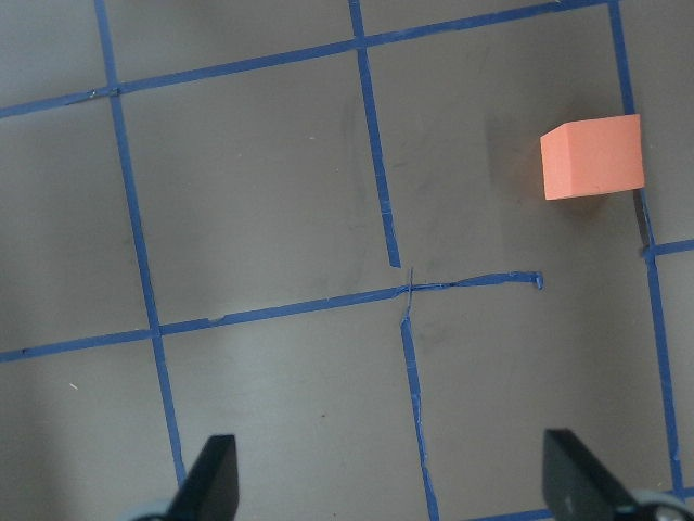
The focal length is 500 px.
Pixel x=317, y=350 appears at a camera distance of 49.1 cm.
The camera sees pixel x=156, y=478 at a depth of 50.5 cm.
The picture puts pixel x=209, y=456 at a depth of 13.1 cm.
